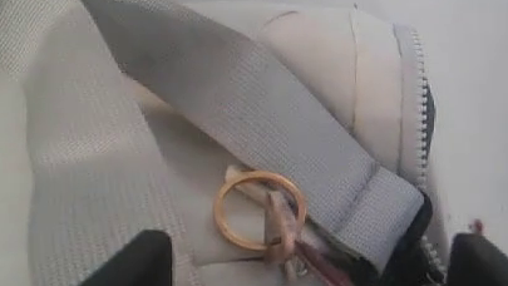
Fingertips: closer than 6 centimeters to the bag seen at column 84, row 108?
No

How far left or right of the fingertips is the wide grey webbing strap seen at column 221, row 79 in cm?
Left: 3.2 centimeters

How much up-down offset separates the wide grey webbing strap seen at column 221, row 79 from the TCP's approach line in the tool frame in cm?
Up: 0.4 centimeters

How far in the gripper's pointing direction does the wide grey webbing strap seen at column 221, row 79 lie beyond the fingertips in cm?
10.6 centimeters

